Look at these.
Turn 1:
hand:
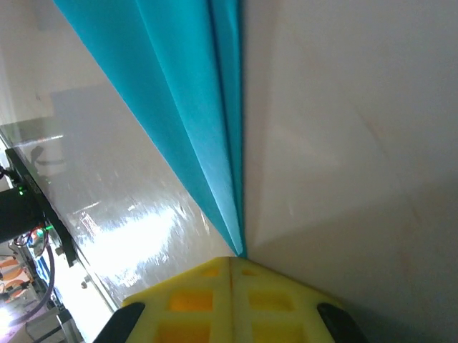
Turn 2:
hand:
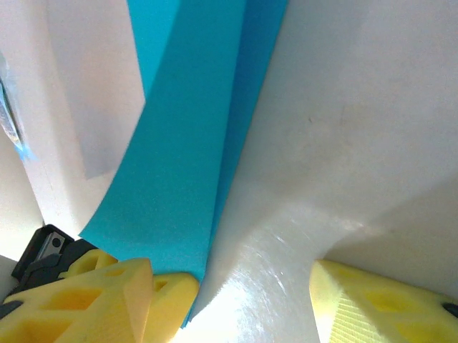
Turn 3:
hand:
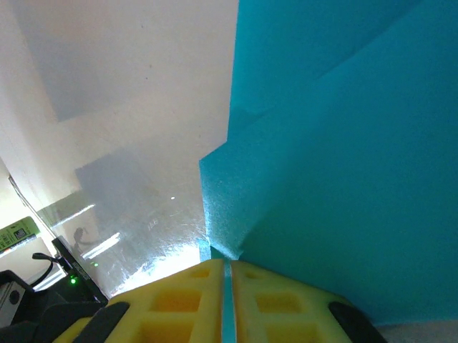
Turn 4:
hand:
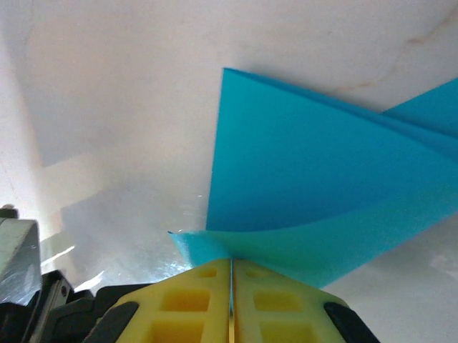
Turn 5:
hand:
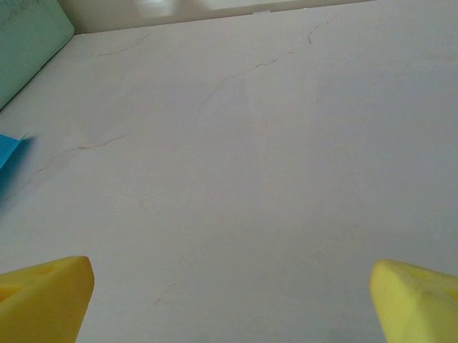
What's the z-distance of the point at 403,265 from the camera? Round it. About 0.08 m.
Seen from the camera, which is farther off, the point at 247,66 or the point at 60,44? The point at 60,44.
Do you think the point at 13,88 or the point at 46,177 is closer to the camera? The point at 46,177.
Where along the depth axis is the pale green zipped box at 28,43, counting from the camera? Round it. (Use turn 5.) About 0.34 m.
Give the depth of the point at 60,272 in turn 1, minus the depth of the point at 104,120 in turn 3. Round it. 0.36 m.
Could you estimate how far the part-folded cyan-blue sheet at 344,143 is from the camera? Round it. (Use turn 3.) About 0.05 m.
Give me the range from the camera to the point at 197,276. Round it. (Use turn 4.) About 0.08 m.
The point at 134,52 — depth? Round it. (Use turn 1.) About 0.09 m.
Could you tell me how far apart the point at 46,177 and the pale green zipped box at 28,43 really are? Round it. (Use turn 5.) About 0.21 m.
